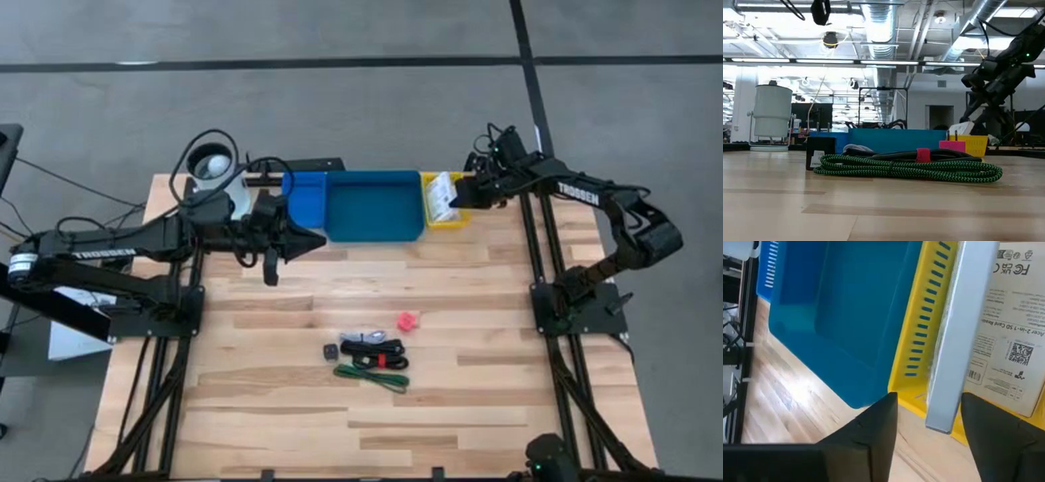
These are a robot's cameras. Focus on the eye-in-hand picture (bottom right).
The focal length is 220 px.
**Question:** Up or down in the image to point at the white card at pixel [1026, 321]? Use a full sentence.
**Answer:** In image space, the end effector points at the white card at pixel [1026, 321] after moving up.

**Question:** What's the left-right, up-down, front-back correction to get the jaws on the yellow bin at pixel [918, 341]? Use a full sentence.
**Answer:** In gripper coordinates, the offset from the fingertips to the yellow bin at pixel [918, 341] is 0.3 centimeters left, 0.9 centimeters up and 7.7 centimeters forward.

**Question:** How far is the white card at pixel [1026, 321] from where the picture was taken? Use a full sentence.
**Answer:** The range from the camera to the white card at pixel [1026, 321] is 13.4 centimeters.

**Question:** right of the claw: the white card at pixel [1026, 321]? Write 1 for yes and 0 for no.
**Answer:** 1

